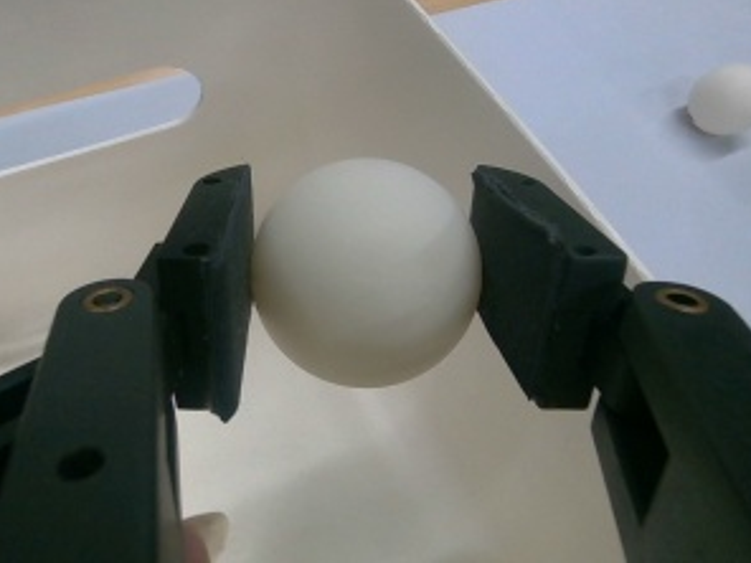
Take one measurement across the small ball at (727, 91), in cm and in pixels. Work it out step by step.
True size ≈ 3.9 cm
Edges: (716, 69), (746, 131)
Size in the image = √((746 − 716)² + (131 − 69)²) = 69 px
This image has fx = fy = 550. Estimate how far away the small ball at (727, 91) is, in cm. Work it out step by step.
Depth = focal length × true size / size in the image = 550 × 3.9 / 69 = 31.1 cm
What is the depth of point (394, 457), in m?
0.225
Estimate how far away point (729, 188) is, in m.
0.307
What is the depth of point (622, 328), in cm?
7.7
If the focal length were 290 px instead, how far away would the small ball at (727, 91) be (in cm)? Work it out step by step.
Depth = focal length × true size / size in the image = 290 × 3.9 / 69 = 16.4 cm
